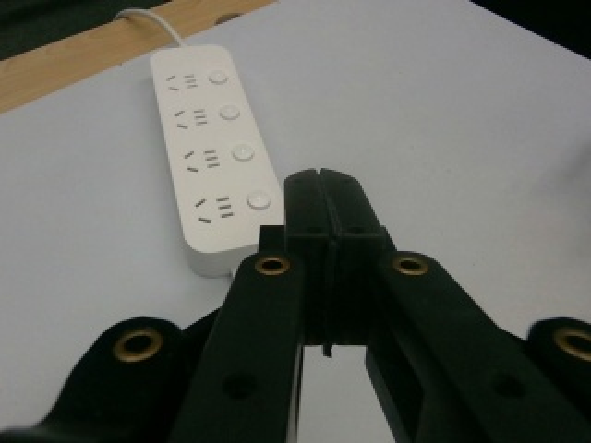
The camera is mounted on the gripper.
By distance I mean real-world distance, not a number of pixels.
(1) Straight-line distance, the spot at column 98, row 37 to the spot at column 571, row 74?
Solution: around 50.2 centimetres
(2) Estimate the camera's range to the spot at column 329, row 154.
Solution: around 33.2 centimetres
(3) How far into the scene is the spot at column 98, row 37, counting from the camera?
Solution: around 42.1 centimetres
(4) So which is further, the spot at column 427, row 309 or the spot at column 74, row 318?
Solution: the spot at column 74, row 318
